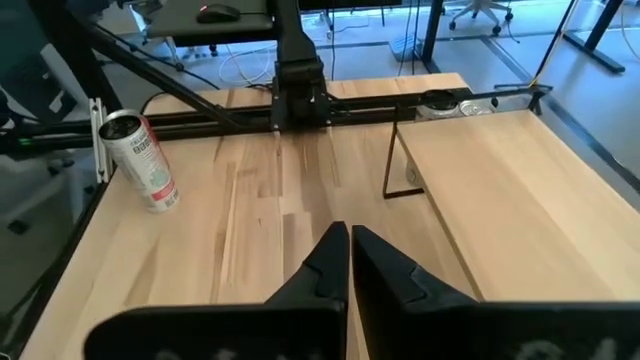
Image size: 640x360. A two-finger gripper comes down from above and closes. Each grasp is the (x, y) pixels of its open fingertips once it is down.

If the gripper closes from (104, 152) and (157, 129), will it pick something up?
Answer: Yes

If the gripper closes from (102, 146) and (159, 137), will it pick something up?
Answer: Yes

